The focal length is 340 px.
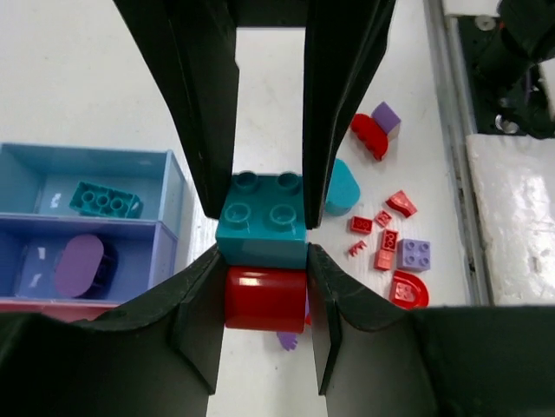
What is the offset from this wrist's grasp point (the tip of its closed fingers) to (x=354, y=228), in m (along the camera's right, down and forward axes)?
(0.091, 0.002, 0.241)

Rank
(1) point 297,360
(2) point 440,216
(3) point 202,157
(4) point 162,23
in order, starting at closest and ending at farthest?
(4) point 162,23 < (3) point 202,157 < (1) point 297,360 < (2) point 440,216

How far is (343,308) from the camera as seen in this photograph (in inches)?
3.03

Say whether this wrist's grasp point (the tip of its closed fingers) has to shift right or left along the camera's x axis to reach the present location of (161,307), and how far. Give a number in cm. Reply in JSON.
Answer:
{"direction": "left", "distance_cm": 2.2}

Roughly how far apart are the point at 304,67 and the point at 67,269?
338 millimetres

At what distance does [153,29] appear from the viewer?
0.283ft

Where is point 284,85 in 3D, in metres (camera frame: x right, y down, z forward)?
(0.005, -0.171, 0.453)

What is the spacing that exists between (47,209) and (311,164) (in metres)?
0.388

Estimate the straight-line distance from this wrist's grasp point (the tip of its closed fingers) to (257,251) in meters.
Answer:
0.028

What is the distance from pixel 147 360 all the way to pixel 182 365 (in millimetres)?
22

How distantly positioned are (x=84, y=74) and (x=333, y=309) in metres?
0.492

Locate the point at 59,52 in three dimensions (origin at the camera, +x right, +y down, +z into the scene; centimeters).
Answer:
(-29.3, -21.3, 44.5)

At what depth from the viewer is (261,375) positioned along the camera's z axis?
0.348 metres

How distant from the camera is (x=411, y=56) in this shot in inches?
18.98

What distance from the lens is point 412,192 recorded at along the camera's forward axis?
0.420 meters

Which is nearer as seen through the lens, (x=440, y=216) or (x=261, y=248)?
(x=261, y=248)

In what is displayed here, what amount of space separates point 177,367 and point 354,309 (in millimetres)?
42

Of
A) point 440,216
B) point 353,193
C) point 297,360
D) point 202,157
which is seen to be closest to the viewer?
point 202,157

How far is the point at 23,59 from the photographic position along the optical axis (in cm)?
43.8

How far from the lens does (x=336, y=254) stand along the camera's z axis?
39.1 centimetres

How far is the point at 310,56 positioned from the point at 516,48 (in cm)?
46.6

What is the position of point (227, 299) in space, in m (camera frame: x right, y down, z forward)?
(-0.020, 0.033, 0.130)

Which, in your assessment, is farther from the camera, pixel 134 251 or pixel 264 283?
pixel 134 251

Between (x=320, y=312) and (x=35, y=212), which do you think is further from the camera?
(x=35, y=212)

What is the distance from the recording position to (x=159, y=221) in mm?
311

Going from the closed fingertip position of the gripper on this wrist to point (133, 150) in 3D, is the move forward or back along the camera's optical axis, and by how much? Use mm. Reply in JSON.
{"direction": "forward", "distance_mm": 185}

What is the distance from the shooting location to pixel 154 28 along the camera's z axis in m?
0.086
